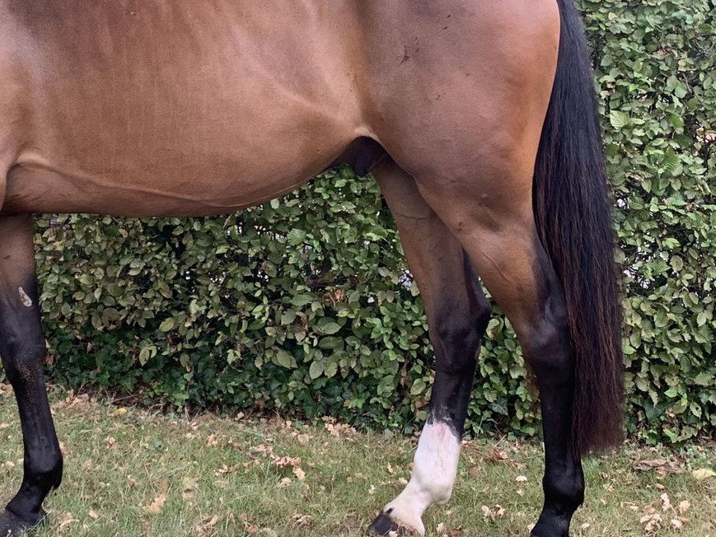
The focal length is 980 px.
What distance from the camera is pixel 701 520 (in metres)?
4.04

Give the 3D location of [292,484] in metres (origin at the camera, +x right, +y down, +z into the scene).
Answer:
(-0.28, 0.89, 4.17)

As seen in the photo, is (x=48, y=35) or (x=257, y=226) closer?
(x=48, y=35)

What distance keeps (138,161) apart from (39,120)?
0.34m

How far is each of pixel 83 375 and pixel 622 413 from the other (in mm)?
2922

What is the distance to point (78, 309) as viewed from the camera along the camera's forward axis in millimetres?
4972

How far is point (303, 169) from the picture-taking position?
325 centimetres

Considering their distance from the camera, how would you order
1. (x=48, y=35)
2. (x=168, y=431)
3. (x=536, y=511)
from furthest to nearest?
(x=168, y=431) → (x=536, y=511) → (x=48, y=35)

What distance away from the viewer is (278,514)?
3.92 metres

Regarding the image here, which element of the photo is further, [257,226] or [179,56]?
[257,226]

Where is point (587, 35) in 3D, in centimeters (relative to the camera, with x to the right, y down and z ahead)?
(102, -105, 445)

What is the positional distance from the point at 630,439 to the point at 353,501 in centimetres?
152

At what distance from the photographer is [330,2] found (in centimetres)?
311

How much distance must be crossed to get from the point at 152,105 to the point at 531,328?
1.45 meters

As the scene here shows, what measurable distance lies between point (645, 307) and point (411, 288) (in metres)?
1.04

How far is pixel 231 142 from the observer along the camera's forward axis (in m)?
3.09

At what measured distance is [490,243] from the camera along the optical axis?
10.8 ft

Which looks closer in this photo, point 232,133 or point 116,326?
point 232,133

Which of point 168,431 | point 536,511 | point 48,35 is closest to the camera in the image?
point 48,35

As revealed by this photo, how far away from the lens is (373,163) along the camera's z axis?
3473 millimetres

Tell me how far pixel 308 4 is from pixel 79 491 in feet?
7.18

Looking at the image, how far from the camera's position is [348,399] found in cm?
485

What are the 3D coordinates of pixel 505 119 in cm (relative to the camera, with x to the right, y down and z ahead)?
(47, -48, 317)
